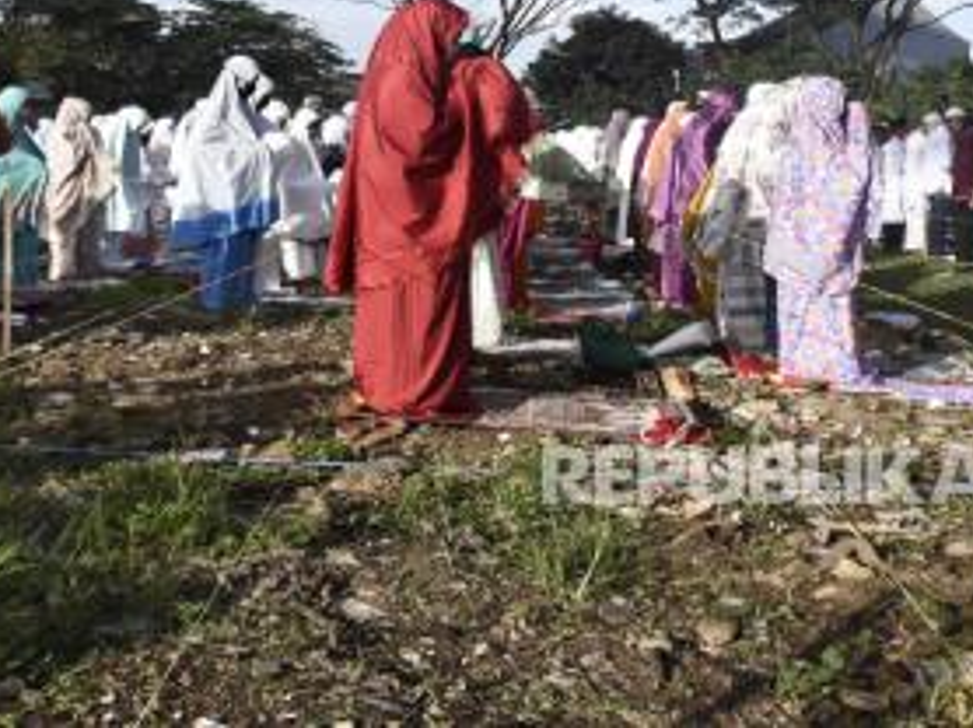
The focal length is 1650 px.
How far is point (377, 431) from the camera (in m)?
6.26
